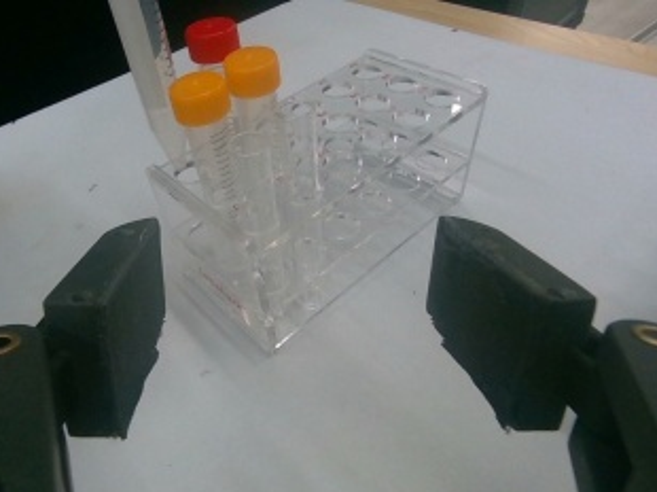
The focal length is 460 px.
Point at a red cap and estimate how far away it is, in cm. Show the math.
Position in the image: (212, 37)
Endpoints: (185, 40), (238, 40)
Apparent size = 238 - 185 = 53 px
Real size ≈ 2.0 cm
Distance from the camera = focal length × real size / apparent size = 460 × 2.0 / 53 = 17.4 cm
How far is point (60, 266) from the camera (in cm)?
28.3
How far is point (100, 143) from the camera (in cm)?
37.6
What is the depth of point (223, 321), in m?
0.239
